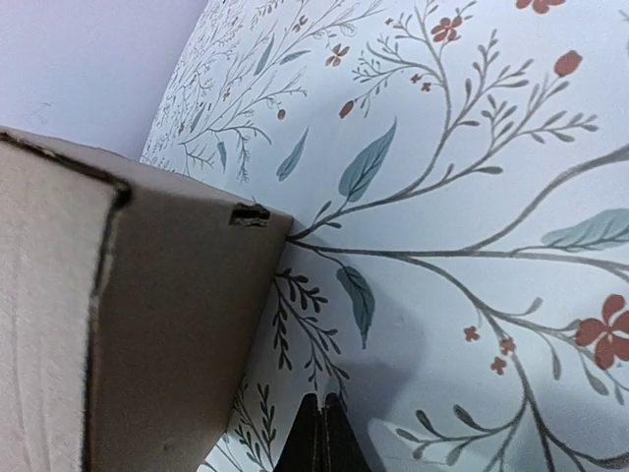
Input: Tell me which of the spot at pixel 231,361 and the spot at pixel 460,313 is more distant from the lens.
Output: Looking at the spot at pixel 231,361 and the spot at pixel 460,313, the one further back is the spot at pixel 231,361.
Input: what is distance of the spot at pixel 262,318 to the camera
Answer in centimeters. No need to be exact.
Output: Seen from the camera, the spot at pixel 262,318 lies at a depth of 14 centimeters.
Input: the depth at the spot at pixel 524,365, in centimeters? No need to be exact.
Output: The spot at pixel 524,365 lies at roughly 6 centimeters from the camera.
